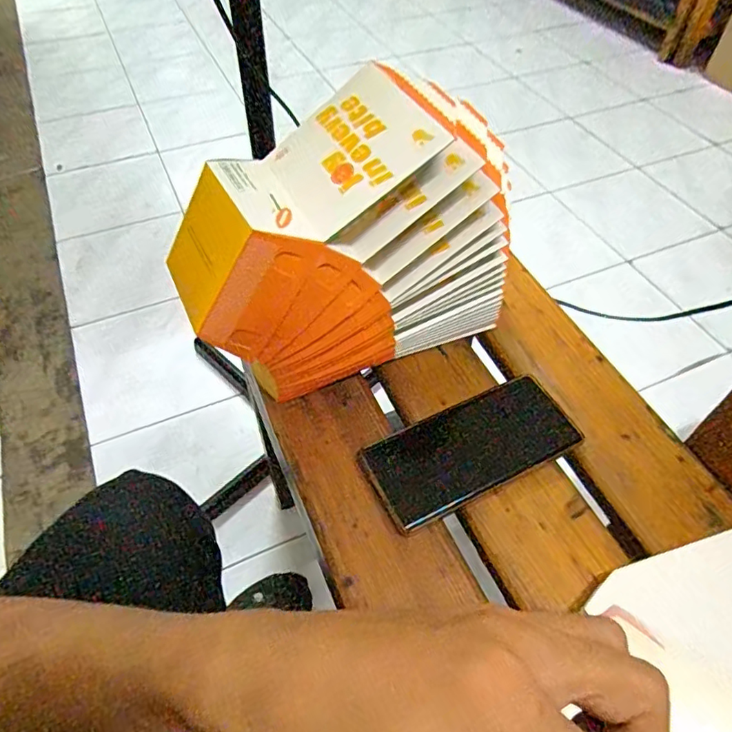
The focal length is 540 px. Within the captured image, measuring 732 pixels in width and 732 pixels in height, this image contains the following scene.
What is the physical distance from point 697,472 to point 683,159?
153.7 centimetres

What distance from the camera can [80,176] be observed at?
4.748 feet

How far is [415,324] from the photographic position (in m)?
0.46

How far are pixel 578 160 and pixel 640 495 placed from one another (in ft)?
5.07

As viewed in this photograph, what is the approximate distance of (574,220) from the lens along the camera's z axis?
1352mm

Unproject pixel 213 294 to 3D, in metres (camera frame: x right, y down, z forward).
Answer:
(-0.103, -0.048, 0.365)

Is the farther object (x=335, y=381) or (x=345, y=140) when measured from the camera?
(x=335, y=381)

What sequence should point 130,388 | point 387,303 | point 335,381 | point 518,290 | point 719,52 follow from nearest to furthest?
point 387,303 < point 335,381 < point 518,290 < point 130,388 < point 719,52

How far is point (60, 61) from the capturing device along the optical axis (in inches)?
76.42

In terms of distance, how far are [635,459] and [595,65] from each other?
2.12 m

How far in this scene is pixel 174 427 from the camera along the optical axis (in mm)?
982

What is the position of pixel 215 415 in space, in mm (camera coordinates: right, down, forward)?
(-277, 92, 993)

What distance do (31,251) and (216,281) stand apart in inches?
44.07

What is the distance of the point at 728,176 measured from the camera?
1499 mm

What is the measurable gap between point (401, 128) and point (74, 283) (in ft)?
3.51

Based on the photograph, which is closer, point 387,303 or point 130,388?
point 387,303

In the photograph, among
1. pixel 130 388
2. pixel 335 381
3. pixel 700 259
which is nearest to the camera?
pixel 335 381

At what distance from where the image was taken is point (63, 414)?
3.247 ft

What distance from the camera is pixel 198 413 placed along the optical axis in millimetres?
995

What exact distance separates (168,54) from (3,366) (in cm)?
151.0

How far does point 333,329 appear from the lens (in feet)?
1.33

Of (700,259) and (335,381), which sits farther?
(700,259)

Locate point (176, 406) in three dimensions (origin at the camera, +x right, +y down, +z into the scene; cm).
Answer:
(-35.0, 7.5, 99.7)
